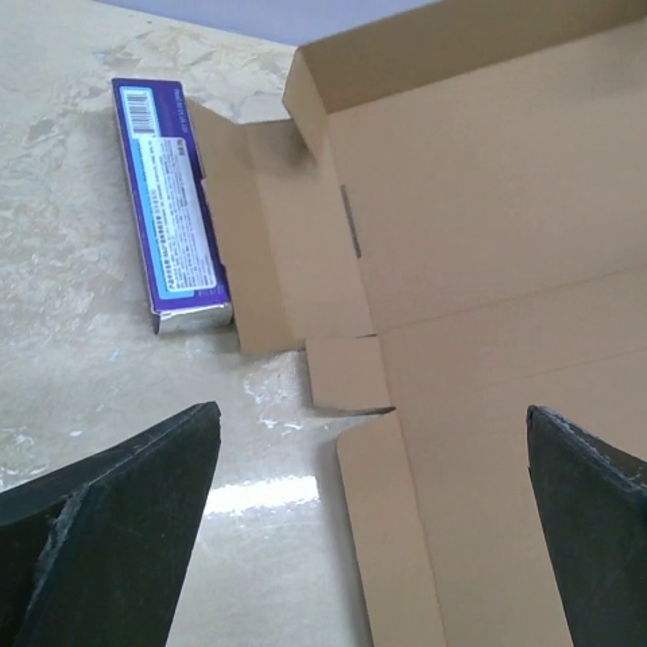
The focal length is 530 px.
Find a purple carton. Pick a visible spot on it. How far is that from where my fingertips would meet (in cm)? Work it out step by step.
Where the fingertips would meet: pixel (370, 414), depth ~ 14.8 cm
Purple carton: pixel (189, 293), depth ~ 33.2 cm
Ahead = object depth - fingertip depth = 33.2 - 14.8 = 18.4 cm
Right of the fingertips ~ -12.5 cm
Down from the fingertips ~ -4.6 cm
Total distance = sqrt(ahead**2 + right**2 + down**2) = sqrt(18.4**2 + (-12.5)**2 + (-4.6)**2) = 22.7 cm
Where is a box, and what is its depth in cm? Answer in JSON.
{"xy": [500, 192], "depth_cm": 39.3}
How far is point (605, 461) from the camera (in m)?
0.098
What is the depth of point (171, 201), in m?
0.350
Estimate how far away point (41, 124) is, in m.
0.375
